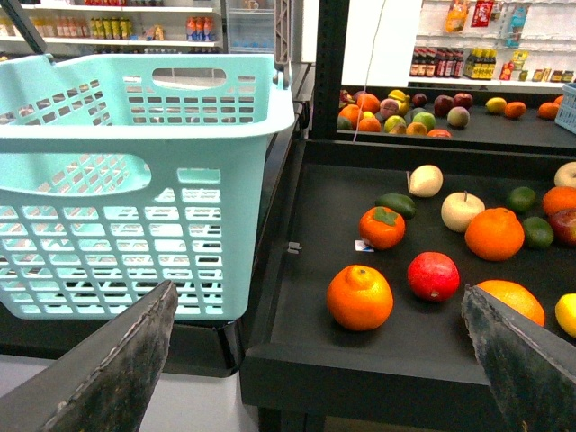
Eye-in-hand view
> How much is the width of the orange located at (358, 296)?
about 9.3cm
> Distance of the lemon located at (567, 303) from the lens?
about 52.5cm
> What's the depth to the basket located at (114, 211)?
about 24.7cm
